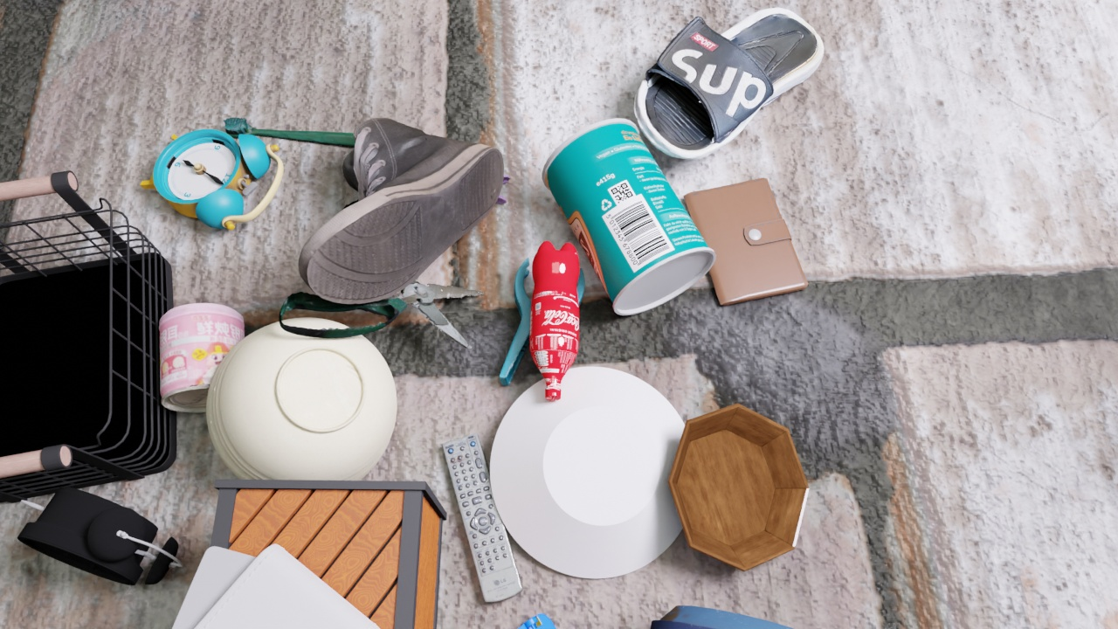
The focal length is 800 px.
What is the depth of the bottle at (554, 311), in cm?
68.0
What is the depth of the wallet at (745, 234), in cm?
75.9
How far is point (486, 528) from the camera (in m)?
0.651
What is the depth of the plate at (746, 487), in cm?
64.9
